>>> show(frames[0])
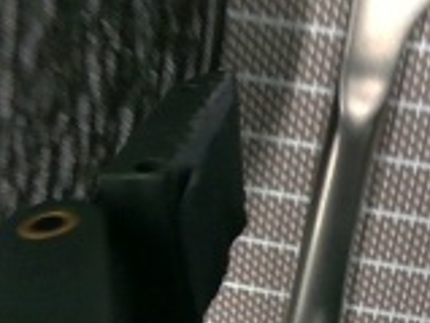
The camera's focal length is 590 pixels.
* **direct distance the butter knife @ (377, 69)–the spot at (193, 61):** 0.037 metres
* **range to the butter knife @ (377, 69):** 0.115 metres
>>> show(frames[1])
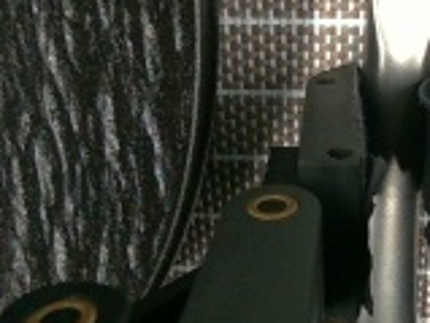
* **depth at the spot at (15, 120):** 0.108 metres
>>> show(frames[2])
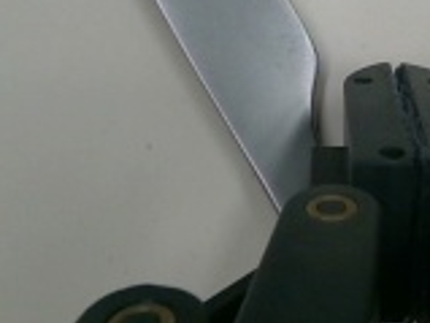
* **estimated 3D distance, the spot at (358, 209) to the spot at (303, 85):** 0.036 metres
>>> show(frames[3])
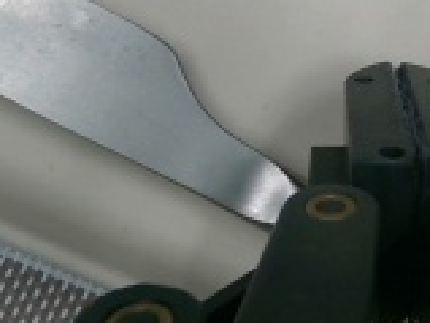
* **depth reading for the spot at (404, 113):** 0.086 metres
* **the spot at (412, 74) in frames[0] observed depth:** 0.115 metres
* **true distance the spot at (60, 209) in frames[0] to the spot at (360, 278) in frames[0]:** 0.078 metres
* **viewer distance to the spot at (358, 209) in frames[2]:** 0.070 metres
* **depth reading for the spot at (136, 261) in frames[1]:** 0.110 metres
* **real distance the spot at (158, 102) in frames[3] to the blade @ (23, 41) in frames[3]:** 0.024 metres
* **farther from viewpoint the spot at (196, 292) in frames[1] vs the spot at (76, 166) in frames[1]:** The spot at (76, 166) in frames[1]
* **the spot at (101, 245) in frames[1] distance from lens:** 0.111 metres
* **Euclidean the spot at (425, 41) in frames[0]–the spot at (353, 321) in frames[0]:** 0.069 metres
